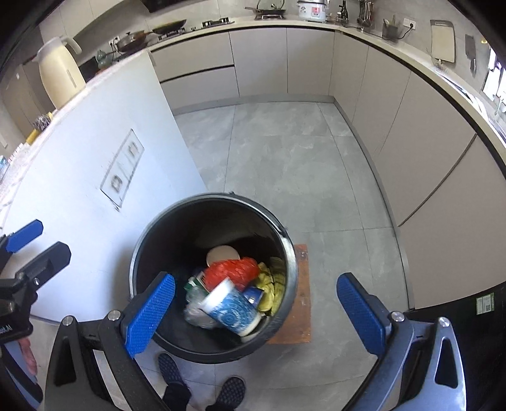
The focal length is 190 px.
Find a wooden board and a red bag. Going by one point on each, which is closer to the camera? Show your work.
Wooden board: at (296, 328), depth ≈ 39.2 cm
Red bag: at (243, 270), depth ≈ 34.2 cm
Comparison: 34.2 < 39.2
Answer: red bag
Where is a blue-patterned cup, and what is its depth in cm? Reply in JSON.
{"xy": [225, 304], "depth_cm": 27.7}
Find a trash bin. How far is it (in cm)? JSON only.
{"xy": [174, 244], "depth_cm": 32.7}
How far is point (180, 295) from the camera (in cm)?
34.5
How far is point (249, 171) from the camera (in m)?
1.173
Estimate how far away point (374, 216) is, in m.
0.956
